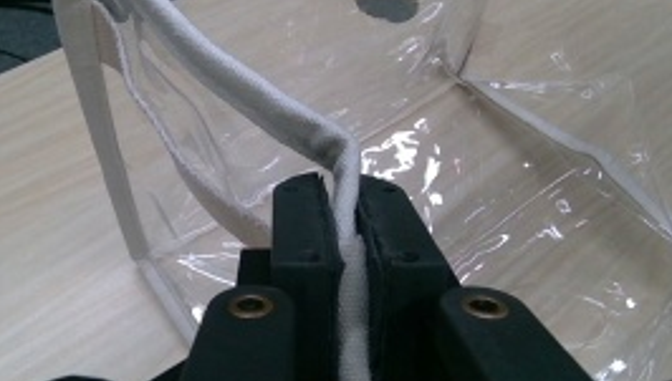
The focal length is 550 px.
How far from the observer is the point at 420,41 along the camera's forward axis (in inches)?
15.94

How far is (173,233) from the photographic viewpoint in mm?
307

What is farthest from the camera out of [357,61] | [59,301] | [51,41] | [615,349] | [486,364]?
[51,41]

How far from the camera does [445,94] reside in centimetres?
38.2

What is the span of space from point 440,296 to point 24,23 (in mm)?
1367

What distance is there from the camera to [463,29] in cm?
41.5

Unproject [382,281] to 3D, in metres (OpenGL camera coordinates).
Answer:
(0.007, -0.013, -0.081)

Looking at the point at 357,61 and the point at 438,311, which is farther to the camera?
the point at 357,61

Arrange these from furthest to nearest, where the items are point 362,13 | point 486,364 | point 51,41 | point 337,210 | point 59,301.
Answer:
point 51,41, point 362,13, point 59,301, point 337,210, point 486,364

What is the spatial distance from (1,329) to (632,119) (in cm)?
41.1

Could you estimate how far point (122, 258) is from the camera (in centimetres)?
29.7

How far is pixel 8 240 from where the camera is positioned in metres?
0.293

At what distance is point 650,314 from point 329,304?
29.9 centimetres

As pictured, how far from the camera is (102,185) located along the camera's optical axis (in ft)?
1.041

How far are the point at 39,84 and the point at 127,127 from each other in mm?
72

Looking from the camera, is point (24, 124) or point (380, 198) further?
point (24, 124)

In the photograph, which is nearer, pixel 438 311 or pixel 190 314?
pixel 438 311

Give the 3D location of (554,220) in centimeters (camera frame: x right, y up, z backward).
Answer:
(13.0, -1.8, -34.1)

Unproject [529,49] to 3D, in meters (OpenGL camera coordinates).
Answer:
(0.140, 0.103, -0.414)

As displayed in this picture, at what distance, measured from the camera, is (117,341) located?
0.274 meters

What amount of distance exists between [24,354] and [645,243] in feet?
1.160

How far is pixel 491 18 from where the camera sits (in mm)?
425

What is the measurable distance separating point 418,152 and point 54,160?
0.227m
